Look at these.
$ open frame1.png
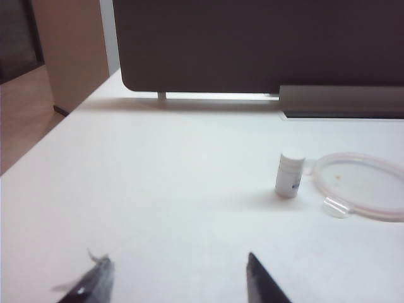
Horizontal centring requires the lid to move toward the left.
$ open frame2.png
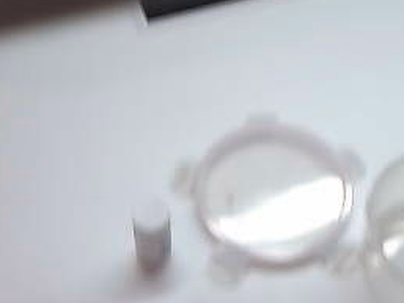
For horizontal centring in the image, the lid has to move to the left.
